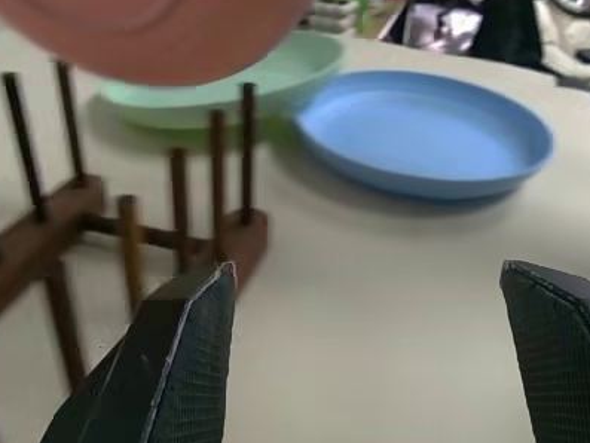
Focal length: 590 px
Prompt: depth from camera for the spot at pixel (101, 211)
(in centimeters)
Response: 35.4 cm

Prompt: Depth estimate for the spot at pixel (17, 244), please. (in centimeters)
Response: 30.2 cm

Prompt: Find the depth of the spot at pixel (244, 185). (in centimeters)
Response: 31.8 cm

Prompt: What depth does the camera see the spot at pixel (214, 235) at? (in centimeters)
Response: 29.0 cm

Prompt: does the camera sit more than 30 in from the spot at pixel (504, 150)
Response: no

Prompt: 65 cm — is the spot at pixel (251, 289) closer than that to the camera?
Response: yes

